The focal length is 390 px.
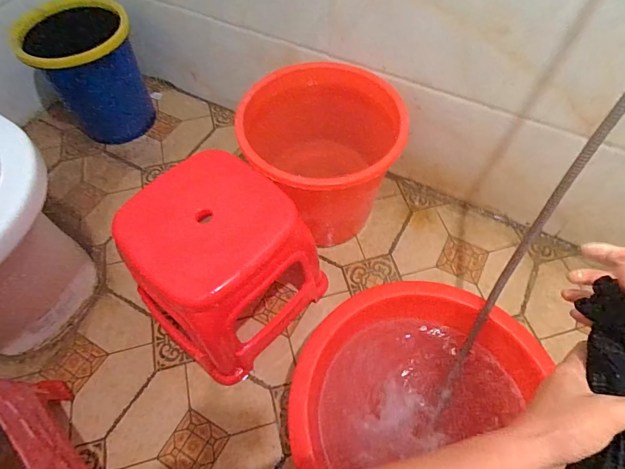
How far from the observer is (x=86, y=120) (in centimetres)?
99.2

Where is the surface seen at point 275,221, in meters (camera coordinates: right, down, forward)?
(-0.060, -0.020, 0.626)

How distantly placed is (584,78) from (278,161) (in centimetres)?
53.6

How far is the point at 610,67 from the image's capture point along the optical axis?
1.946ft

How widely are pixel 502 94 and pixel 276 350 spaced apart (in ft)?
2.121

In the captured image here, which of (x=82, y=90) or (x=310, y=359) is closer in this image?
(x=310, y=359)

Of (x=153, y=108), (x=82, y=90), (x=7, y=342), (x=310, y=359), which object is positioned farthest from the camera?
(x=153, y=108)

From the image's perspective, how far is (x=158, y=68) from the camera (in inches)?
45.64

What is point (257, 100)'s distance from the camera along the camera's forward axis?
2.330ft

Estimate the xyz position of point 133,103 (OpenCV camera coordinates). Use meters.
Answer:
(-0.480, -0.350, 1.039)

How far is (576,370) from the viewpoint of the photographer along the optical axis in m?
0.343

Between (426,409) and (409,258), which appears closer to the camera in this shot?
(426,409)

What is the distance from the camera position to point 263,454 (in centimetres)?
68.4

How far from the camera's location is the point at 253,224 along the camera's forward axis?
62.5 cm

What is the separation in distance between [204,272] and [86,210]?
534mm

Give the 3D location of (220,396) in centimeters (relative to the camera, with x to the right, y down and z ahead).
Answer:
(-17.2, 30.3, 72.5)

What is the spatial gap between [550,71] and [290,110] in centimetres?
44.6

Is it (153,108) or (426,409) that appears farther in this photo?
(153,108)

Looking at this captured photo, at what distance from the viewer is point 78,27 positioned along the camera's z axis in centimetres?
90.4

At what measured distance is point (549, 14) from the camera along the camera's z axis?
581 mm

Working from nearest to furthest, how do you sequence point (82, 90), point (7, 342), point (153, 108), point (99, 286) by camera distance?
point (7, 342), point (99, 286), point (82, 90), point (153, 108)

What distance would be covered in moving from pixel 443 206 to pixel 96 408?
84.2 cm

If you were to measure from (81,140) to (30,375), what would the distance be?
1.967ft
